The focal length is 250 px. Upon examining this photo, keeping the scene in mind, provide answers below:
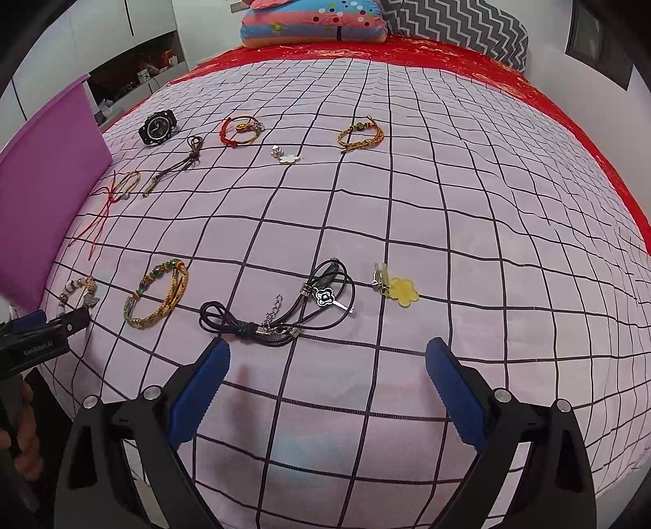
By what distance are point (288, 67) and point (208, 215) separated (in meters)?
0.52

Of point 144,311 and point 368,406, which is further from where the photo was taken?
point 144,311

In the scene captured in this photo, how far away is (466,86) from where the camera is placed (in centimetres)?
40.1

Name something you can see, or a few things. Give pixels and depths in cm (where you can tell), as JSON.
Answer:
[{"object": "black cord necklace", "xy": [243, 329]}, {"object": "red cover", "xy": [570, 121]}, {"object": "yellow flower charm", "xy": [401, 290], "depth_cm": 15.2}]

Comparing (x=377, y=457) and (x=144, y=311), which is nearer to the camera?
(x=377, y=457)

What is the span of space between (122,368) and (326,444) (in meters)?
0.15

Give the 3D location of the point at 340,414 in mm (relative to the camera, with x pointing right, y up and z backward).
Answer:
(7, -72, -117)

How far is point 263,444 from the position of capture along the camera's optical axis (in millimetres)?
109

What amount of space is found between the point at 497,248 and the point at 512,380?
0.336 ft

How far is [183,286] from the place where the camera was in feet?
0.50

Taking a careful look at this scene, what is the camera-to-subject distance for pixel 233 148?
0.805 ft

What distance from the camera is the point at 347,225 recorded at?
0.577 ft

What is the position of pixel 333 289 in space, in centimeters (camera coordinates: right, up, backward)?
(0.4, -0.7, -15.3)

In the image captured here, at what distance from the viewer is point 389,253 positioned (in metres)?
0.17

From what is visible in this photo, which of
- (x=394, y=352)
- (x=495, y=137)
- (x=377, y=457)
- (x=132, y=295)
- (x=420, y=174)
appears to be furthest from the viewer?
(x=495, y=137)

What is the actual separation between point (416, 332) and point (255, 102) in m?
0.39

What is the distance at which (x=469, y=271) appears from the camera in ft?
0.52

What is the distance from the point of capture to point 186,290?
155 mm
